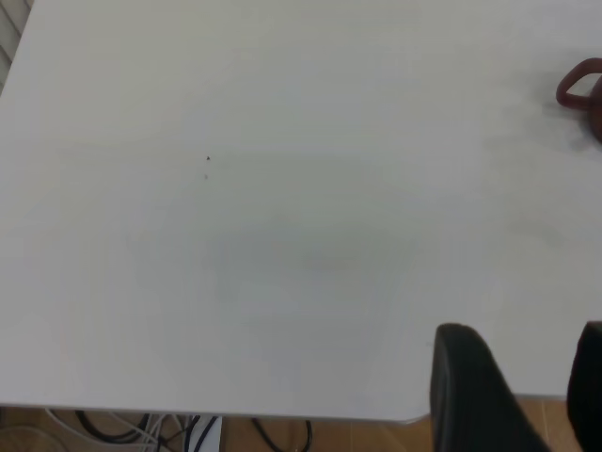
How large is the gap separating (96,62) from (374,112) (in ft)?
0.93

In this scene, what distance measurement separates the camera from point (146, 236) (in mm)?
500

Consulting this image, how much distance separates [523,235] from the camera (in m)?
0.50

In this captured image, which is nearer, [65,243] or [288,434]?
[65,243]

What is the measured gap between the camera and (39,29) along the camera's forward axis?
601 millimetres

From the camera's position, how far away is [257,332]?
46.4 centimetres

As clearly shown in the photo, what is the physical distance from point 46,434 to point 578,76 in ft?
3.63

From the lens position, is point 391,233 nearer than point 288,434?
Yes

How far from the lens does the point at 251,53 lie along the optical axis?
591mm

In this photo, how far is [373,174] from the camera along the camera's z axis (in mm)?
529

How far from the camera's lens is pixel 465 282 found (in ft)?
1.59

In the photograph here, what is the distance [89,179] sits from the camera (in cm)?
52.4

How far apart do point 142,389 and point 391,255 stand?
0.748ft

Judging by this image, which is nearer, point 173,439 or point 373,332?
point 373,332

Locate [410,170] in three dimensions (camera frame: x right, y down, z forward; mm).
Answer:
(95, -57, 532)

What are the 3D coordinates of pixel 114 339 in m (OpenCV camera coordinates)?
(-0.153, 0.085, 0.461)

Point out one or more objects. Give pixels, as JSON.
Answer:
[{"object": "red cup", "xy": [597, 115]}]

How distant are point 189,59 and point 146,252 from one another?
0.21 meters
